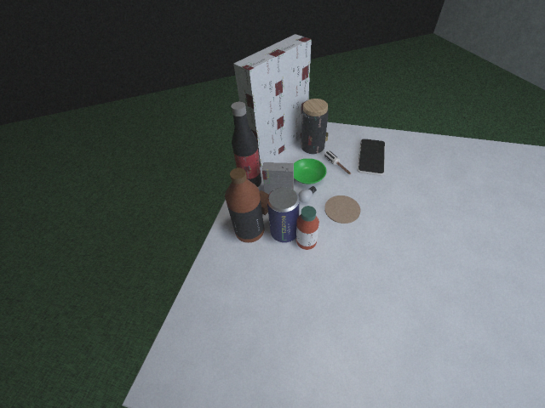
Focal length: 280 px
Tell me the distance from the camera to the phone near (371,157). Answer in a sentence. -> The camera's distance to the phone near (371,157) comes out to 79.7 centimeters.
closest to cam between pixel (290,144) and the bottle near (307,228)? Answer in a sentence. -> Comparing pixel (290,144) and the bottle near (307,228), the smaller distance from the camera belongs to the bottle near (307,228).
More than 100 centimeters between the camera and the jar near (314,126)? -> no
